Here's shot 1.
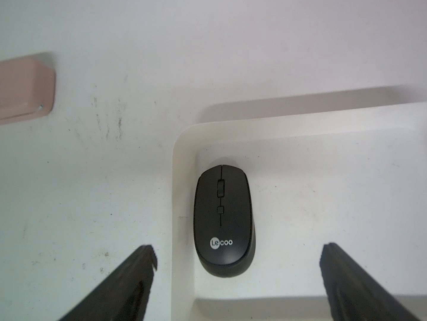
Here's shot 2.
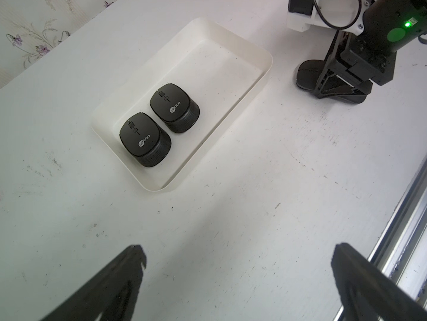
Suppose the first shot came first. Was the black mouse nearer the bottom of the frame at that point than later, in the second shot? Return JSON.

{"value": "yes"}

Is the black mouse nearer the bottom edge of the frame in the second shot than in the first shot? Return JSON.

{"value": "no"}

